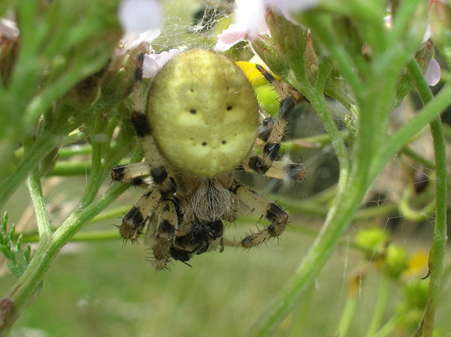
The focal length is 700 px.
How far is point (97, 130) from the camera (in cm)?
7.0
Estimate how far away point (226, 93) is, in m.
0.065
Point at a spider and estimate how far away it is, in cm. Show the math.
Pixel: (203, 156)
Endpoints: (184, 261), (220, 55)
Size in pixels = √((220 - 184)² + (261 - 55)²) = 209 px
Real size ≈ 2.1 cm
Distance from the camera = focal length · real size / size in pixels = 700 · 2.1 / 209 = 7.0 cm
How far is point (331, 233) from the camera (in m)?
0.050
